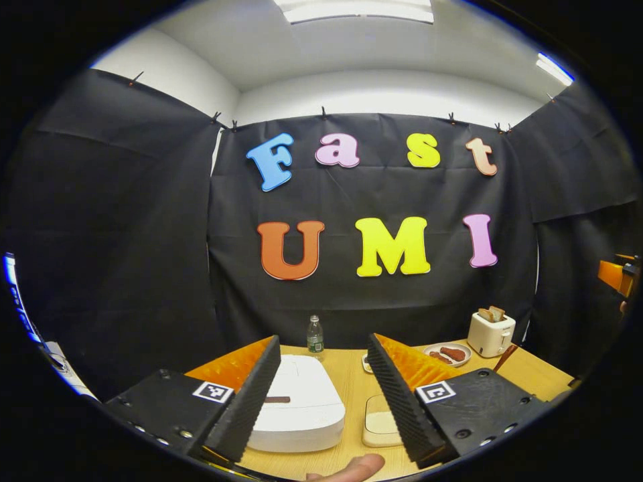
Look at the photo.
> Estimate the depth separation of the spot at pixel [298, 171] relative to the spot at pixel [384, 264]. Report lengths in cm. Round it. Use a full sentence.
Along the optical axis, the spot at pixel [298, 171] lies beyond the spot at pixel [384, 264] by 14 centimetres.
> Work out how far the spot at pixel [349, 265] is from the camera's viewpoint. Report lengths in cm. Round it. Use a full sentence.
From where the picture was taken, the spot at pixel [349, 265] is about 94 centimetres away.
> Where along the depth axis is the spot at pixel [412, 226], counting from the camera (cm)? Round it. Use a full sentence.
The spot at pixel [412, 226] has a depth from the camera of 92 centimetres.
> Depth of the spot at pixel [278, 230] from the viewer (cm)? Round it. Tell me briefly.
The spot at pixel [278, 230] sits 102 centimetres from the camera.
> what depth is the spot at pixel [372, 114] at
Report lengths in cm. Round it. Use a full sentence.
The distance between the lens and the spot at pixel [372, 114] is 104 centimetres.
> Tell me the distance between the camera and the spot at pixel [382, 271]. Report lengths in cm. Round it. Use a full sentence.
The range from the camera to the spot at pixel [382, 271] is 92 centimetres.
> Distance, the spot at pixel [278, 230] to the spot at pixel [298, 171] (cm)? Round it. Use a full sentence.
The vector from the spot at pixel [278, 230] to the spot at pixel [298, 171] has a length of 37 centimetres.
